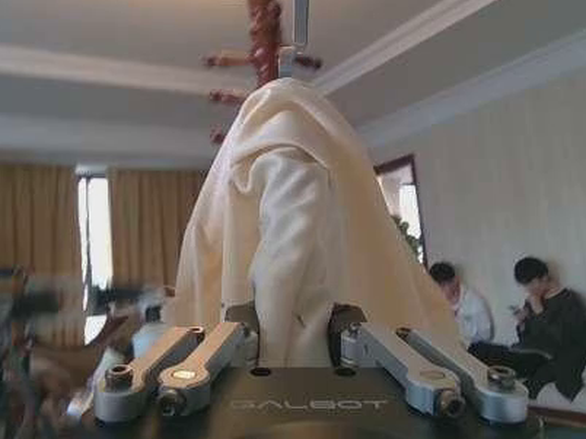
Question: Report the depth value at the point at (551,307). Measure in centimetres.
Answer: 378.0 cm

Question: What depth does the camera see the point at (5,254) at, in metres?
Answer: 4.712 m

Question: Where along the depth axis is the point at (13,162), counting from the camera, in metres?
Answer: 4.851 m

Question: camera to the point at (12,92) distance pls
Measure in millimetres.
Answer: 3796 mm

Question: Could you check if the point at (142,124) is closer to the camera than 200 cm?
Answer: No

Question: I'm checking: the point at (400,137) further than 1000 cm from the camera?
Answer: No

